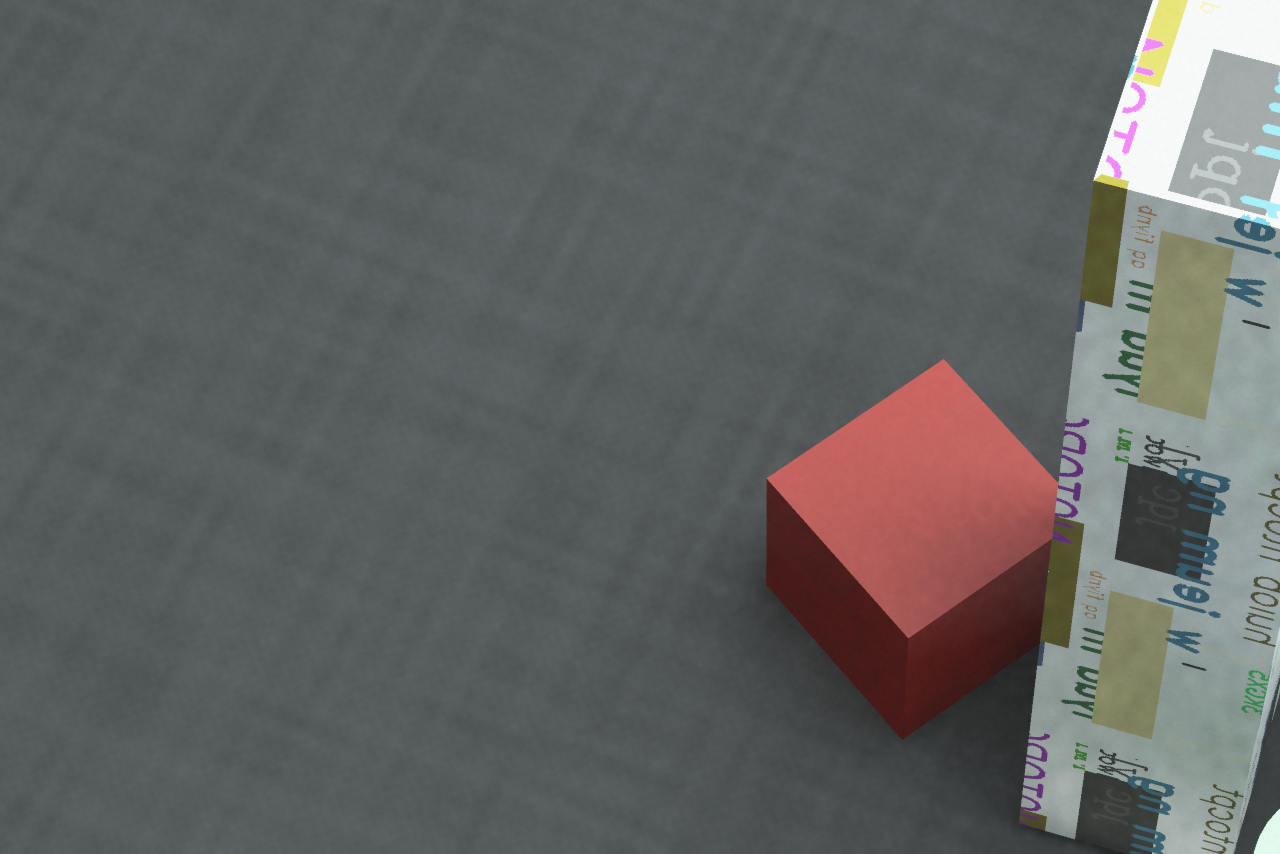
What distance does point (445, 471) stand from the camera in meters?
0.84

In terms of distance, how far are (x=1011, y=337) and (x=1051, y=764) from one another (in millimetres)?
104

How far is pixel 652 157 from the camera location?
87.3 centimetres

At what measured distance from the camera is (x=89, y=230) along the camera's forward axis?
867 mm

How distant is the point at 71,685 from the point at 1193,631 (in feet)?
0.69

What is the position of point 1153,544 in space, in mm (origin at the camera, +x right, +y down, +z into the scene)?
(78, 18, 702)

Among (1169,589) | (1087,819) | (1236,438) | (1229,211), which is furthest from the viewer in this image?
(1087,819)

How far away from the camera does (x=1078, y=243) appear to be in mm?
861

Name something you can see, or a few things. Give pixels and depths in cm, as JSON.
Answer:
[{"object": "block", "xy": [915, 547], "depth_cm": 78.6}]

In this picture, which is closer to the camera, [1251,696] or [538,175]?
[1251,696]

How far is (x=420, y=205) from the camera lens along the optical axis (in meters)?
0.87

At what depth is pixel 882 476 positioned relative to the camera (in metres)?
0.79

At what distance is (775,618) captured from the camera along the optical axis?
0.82m

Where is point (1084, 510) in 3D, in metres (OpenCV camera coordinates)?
(0.067, 0.013, 0.700)

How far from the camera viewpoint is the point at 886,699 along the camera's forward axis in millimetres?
806

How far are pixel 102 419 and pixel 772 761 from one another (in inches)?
5.52

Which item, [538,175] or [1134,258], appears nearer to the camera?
[1134,258]

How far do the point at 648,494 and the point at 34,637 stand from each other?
0.370 ft
